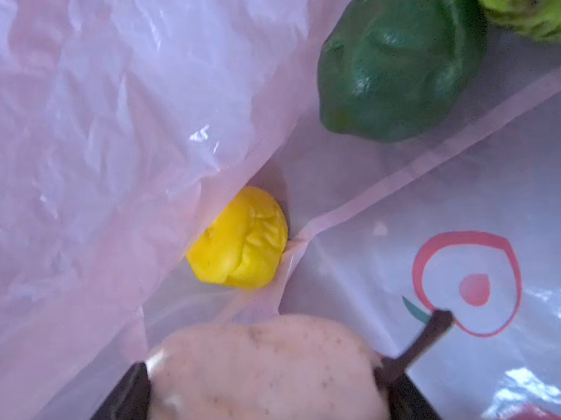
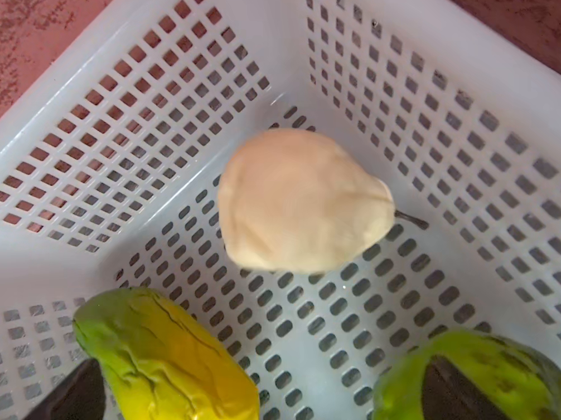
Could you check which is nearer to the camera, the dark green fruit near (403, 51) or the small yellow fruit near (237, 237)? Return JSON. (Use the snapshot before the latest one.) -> {"value": "dark green fruit"}
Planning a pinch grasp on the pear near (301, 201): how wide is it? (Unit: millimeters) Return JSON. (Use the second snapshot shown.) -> {"value_mm": 85}
